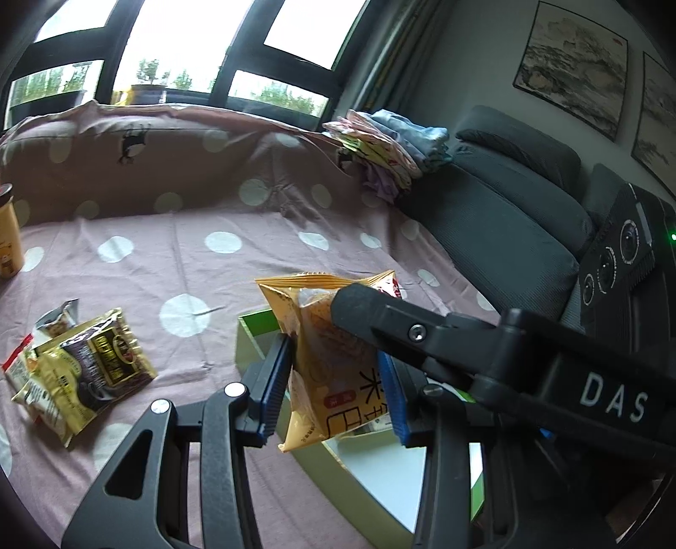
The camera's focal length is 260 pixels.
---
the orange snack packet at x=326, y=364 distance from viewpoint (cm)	11.1
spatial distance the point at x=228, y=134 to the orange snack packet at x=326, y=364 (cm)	62.5
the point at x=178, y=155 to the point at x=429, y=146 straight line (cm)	74.6
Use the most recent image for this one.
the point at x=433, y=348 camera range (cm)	6.4
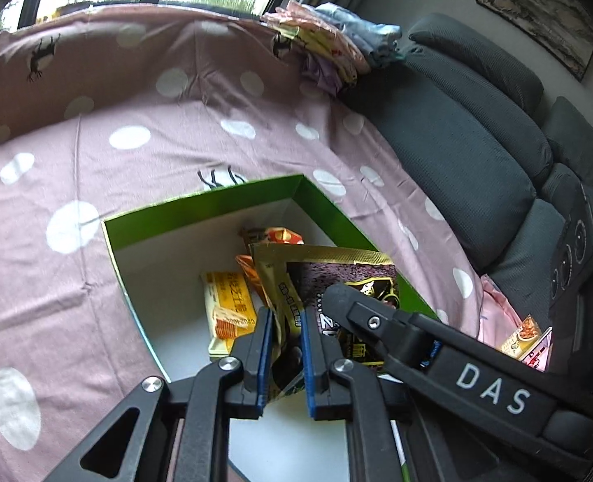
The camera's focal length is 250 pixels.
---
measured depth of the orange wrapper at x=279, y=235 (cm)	22.3
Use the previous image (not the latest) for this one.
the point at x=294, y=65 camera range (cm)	100.4
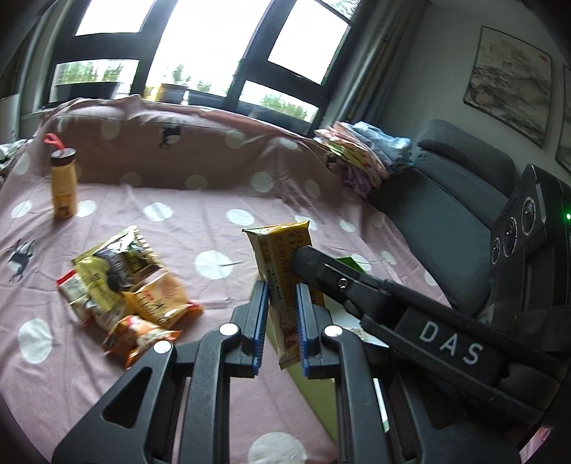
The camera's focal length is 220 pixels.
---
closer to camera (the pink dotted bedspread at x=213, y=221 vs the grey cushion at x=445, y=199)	pink dotted bedspread
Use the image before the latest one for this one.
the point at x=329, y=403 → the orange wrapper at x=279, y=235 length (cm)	17.1
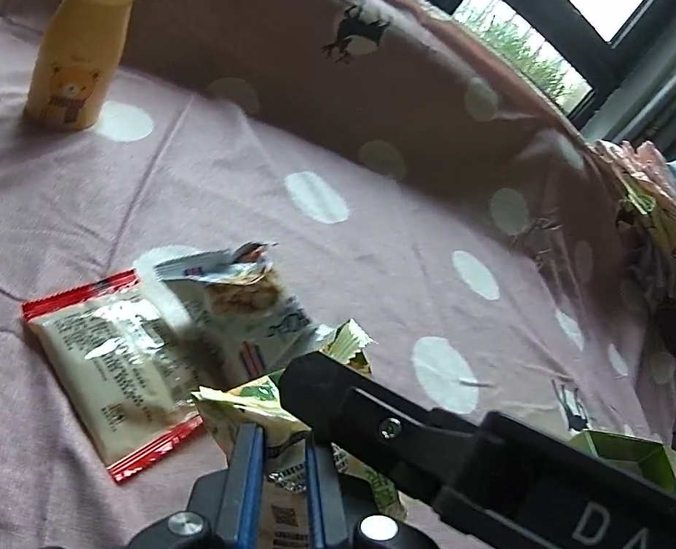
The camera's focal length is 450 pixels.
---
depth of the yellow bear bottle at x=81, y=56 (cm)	26.3
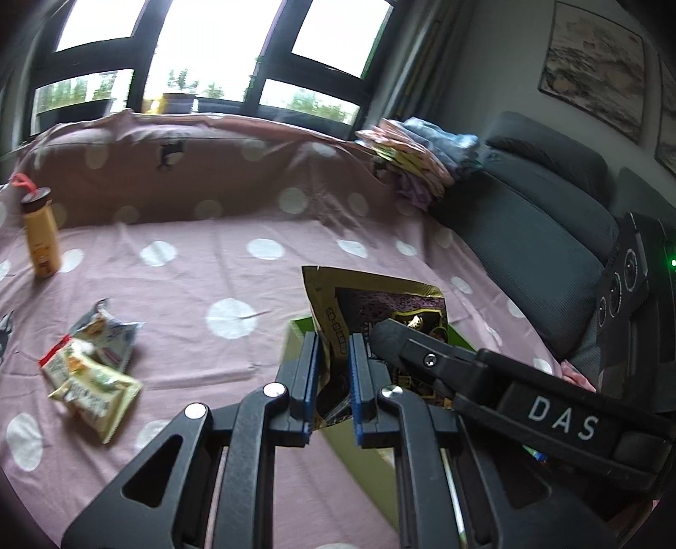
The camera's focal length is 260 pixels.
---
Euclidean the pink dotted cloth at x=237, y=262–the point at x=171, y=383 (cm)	24.4
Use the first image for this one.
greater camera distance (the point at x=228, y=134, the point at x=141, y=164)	point at x=228, y=134
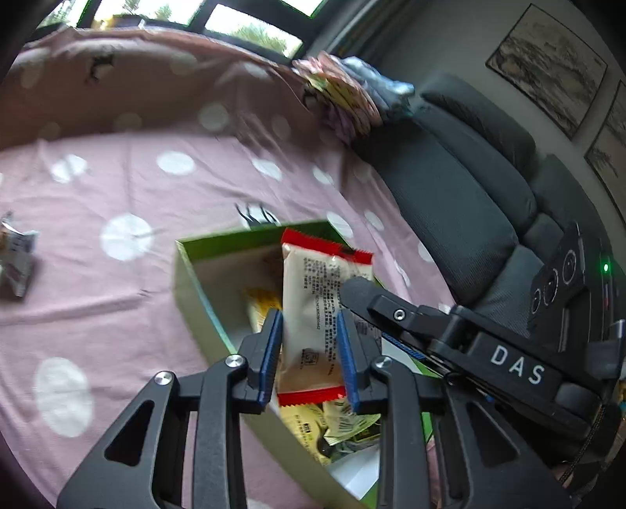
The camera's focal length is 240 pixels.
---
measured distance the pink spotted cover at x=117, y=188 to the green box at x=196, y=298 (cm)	23.9
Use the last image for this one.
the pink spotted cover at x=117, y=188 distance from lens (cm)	24.4
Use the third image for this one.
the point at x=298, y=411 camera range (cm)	20.2
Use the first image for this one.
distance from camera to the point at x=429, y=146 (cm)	75.4
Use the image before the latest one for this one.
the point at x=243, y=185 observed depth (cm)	56.3
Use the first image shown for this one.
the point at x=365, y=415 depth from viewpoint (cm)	11.3
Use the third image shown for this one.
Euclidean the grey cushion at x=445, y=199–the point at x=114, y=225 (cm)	112.2
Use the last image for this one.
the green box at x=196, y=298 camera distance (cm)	16.6
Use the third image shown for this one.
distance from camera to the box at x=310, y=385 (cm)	21.3
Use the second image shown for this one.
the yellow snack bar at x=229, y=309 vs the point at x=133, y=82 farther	point at x=133, y=82
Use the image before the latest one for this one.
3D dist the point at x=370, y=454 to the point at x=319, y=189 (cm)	59.2
